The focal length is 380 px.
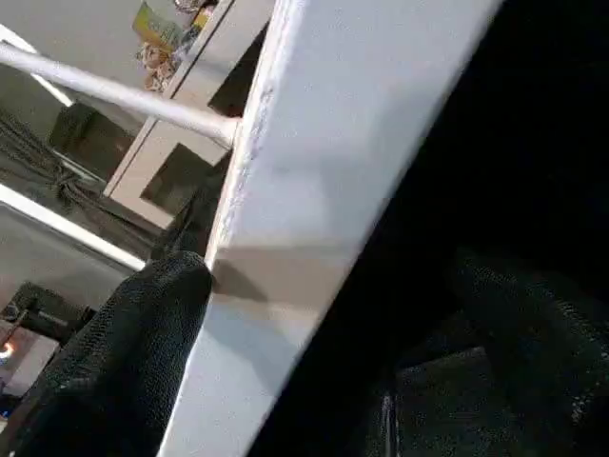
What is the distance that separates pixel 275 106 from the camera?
0.087 m

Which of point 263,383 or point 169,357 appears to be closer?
point 169,357

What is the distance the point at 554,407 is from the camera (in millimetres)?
61

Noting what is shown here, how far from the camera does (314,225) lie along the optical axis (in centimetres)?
9.8

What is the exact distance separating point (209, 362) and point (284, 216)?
2.48 inches

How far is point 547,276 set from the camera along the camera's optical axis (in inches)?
2.83

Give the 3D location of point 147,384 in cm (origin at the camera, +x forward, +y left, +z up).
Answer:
(6.7, 2.8, -2.7)

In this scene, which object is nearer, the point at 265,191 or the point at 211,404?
the point at 265,191

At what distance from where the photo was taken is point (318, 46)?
79 millimetres

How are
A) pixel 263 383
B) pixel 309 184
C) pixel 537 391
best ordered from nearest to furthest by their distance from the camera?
pixel 537 391 < pixel 309 184 < pixel 263 383

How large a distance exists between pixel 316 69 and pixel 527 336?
69 mm

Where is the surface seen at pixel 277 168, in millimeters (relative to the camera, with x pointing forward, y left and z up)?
(92, 7, 16)

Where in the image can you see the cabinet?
(181, 143)

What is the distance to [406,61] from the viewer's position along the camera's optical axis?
78mm

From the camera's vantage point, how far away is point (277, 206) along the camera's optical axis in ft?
0.315

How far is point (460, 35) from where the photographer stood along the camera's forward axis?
0.244 feet

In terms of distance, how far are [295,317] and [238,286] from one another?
0.069 feet

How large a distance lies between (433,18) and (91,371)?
8.8cm
